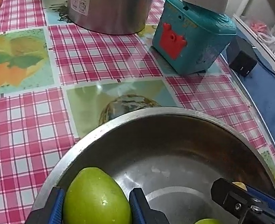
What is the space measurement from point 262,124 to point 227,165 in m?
0.129

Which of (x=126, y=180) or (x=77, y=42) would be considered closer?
(x=126, y=180)

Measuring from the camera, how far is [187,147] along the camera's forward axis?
192mm

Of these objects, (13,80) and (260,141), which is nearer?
(13,80)

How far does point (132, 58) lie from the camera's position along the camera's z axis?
25.7 cm

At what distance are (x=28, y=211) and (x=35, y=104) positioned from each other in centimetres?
10.0

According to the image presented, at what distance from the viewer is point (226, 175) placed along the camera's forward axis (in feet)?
0.630

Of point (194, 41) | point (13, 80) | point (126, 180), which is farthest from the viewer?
point (194, 41)

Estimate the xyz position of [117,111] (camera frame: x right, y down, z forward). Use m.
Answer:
(-0.019, 0.000, 0.201)

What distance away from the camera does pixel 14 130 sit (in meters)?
0.158

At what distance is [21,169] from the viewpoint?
0.465 feet

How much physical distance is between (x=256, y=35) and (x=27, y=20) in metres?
0.556

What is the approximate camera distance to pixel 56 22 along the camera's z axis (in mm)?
270

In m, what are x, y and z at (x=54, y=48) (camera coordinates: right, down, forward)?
(-0.097, -0.080, 0.229)

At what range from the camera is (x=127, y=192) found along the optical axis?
0.159 meters

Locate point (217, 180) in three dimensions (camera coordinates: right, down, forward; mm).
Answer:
(66, 51, 149)

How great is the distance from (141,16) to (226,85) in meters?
0.158

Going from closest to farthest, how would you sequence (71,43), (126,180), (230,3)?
1. (126,180)
2. (71,43)
3. (230,3)

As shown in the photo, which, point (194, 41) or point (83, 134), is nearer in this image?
point (83, 134)

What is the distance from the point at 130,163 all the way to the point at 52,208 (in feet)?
0.305

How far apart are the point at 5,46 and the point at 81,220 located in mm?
229

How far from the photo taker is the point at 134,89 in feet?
0.739

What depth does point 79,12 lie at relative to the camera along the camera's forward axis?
10.16 inches
